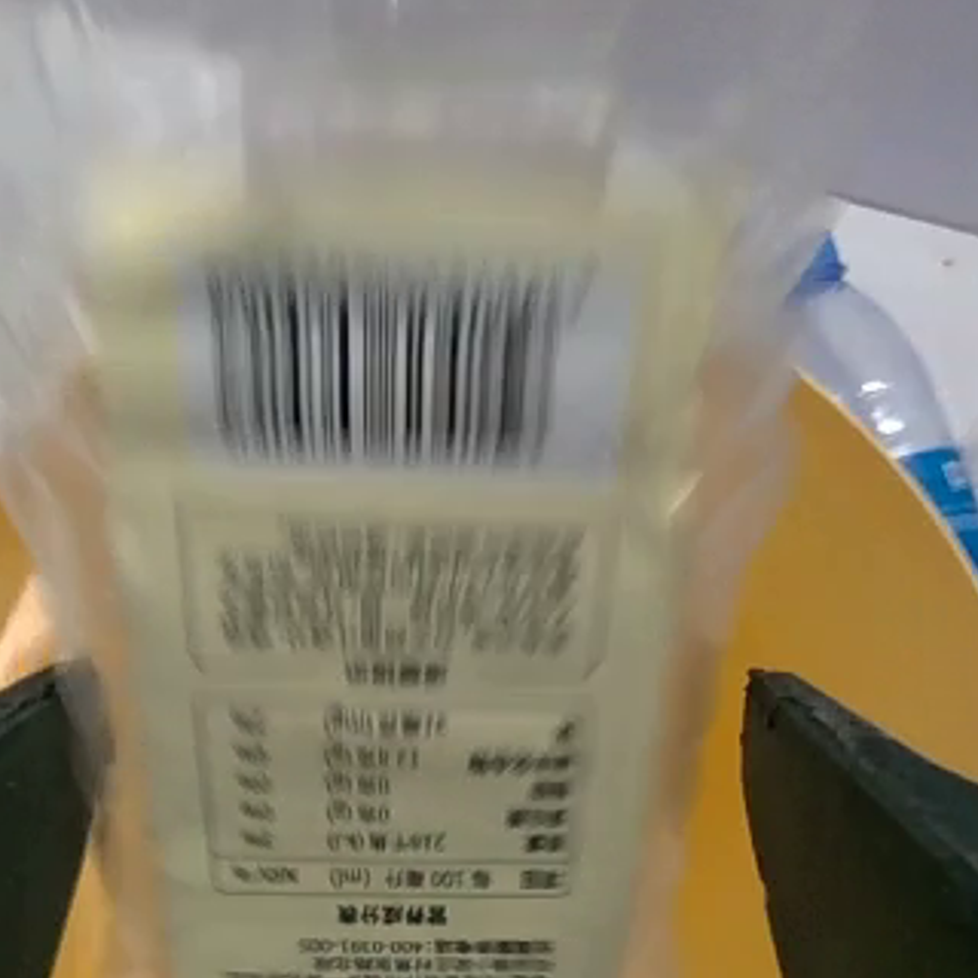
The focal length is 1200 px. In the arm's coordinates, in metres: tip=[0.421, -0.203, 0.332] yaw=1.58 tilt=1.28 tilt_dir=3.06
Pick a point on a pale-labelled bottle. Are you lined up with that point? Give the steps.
Pale-labelled bottle: pixel (395, 429)
Spot straight below the gripper: (416, 696)
Gap right in the picture: about -0.013 m
Gap up in the picture: about 0.011 m
Picture right, in the arm's axes = (cos(yaw), sin(yaw)) = (cos(1.58), sin(1.58)) = (-0.009, 1.000)
Picture up, in the arm's axes = (-sin(yaw), cos(yaw)) = (-1.000, -0.009)
Move = gap right * picture right + gap up * picture up = -0.013 * (-0.009, 1.000) + 0.011 * (-1.000, -0.009) = (-0.011, -0.013) m
Target = tip + move = (0.421, -0.203) + (-0.011, -0.013) = (0.410, -0.216) m
Distance to move = sqrt((-0.011)^2 + (-0.013)^2) = 0.017 m
Lined up (within 0.02 m)? 0.017 < 0.02, so yes
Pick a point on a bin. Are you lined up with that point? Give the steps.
Bin: pixel (866, 554)
Spot straight below the gripper: (416, 696)
Gap right in the picture: about 0.129 m
Gap up in the picture: about 0.068 m
Picture right, in the arm's axes = (cos(yaw), sin(yaw)) = (cos(1.58), sin(1.58)) = (-0.009, 1.000)
Picture up, in the arm's axes = (-sin(yaw), cos(yaw)) = (-1.000, -0.009)
Move = gap right * picture right + gap up * picture up = 0.129 * (-0.009, 1.000) + 0.068 * (-1.000, -0.009) = (-0.069, 0.128) m
Target = tip + move = (0.421, -0.203) + (-0.069, 0.128) = (0.352, -0.075) m
Distance to move = sqrt((-0.069)^2 + 0.128^2) = 0.145 m
Lined up (within 0.02 m)? 0.145 >= 0.02, so no
